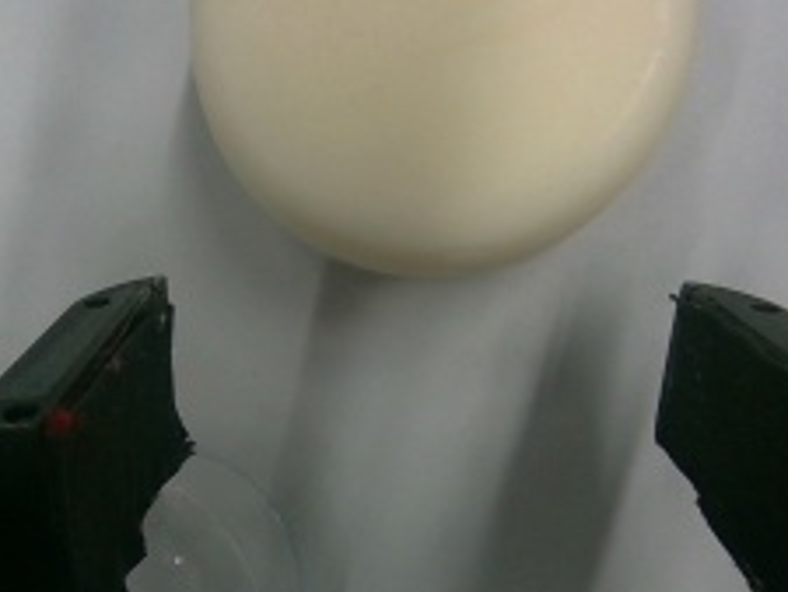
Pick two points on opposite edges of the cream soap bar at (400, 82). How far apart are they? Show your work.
True span ≈ 6.0 cm
Edge pixels: (197, 82), (684, 82)
Span in the image = 684 - 197 = 487 px
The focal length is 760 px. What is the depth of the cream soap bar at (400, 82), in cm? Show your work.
Depth = focal length * true span / span in the image = 760 * 6.0 / 487 = 9.4 cm
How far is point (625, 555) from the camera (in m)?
0.125
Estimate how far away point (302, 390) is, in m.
0.132
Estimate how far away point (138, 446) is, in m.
0.087
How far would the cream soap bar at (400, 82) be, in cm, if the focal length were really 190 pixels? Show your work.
Depth = focal length * true span / span in the image = 190 * 6.0 / 487 = 2.3 cm
